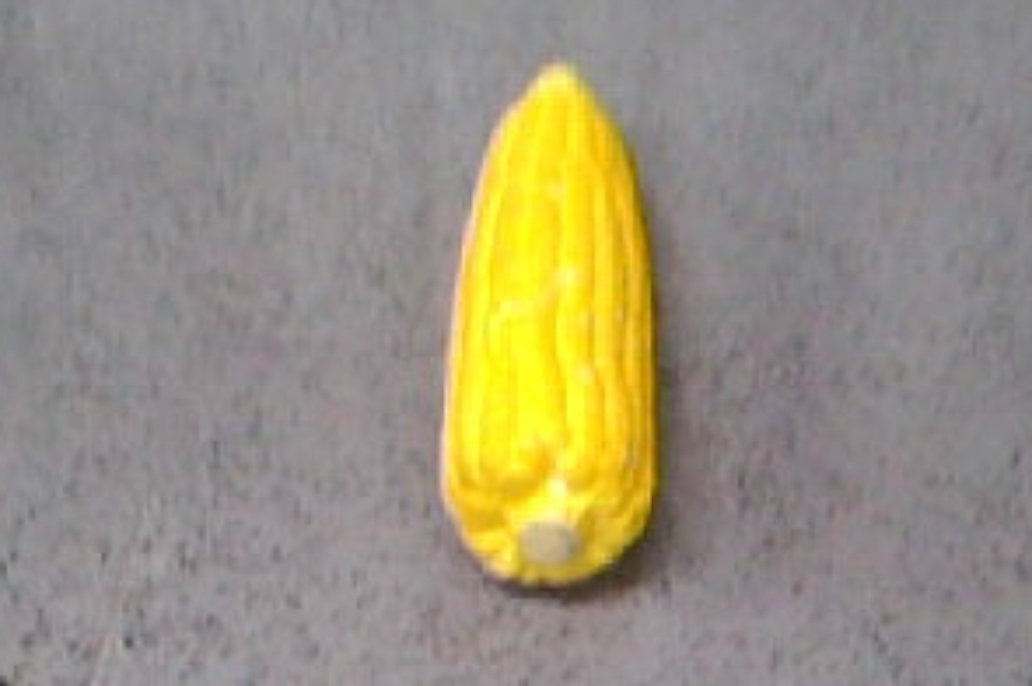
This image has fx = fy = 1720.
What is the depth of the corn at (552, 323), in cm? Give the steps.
Actual size ~ 4.7 cm
Edges: (453, 323), (652, 323)
Apparent size = 652 - 453 = 199 px
Depth = focal length * actual size / apparent size = 1720 * 4.7 / 199 = 40.6 cm
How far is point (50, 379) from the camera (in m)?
0.443
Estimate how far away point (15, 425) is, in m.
0.430
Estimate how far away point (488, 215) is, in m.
0.439
